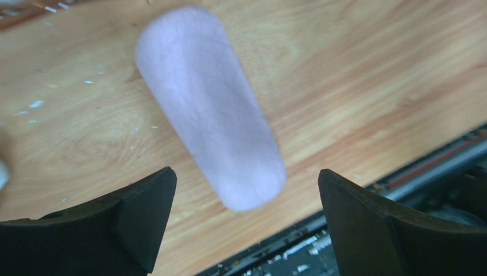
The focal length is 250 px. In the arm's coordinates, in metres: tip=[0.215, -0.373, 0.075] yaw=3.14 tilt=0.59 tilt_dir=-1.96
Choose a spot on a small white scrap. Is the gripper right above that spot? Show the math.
Small white scrap: pixel (38, 103)
Spot straight below the gripper: (235, 149)
Error right in the image ≈ -0.135 m
Error up in the image ≈ 0.033 m
Image right, in the arm's axes = (cos(yaw), sin(yaw)) = (cos(3.14), sin(3.14)) = (-1.000, 0.002)
Image up, in the arm's axes = (-sin(yaw), cos(yaw)) = (-0.002, -1.000)
Move = error right × image right + error up × image up = -0.135 × (-1.000, 0.002) + 0.033 × (-0.002, -1.000) = (0.135, -0.033) m
Target = tip + move = (0.215, -0.373) + (0.135, -0.033) = (0.350, -0.406) m
Length of the move = √(0.135² + (-0.033)²) = 0.139 m
Lined up (within 0.02 m)? 0.139 ≥ 0.02, so no
